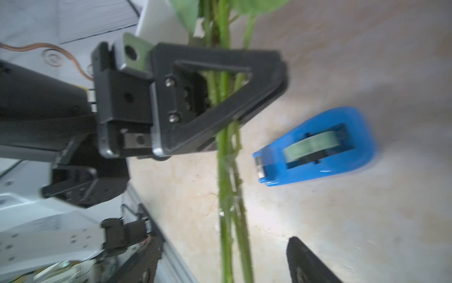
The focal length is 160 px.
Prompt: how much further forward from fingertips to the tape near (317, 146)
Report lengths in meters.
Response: 0.071 meters

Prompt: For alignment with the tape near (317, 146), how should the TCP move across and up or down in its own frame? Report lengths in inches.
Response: 3.4 inches to the right / 0.9 inches up

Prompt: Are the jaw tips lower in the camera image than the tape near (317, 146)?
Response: yes

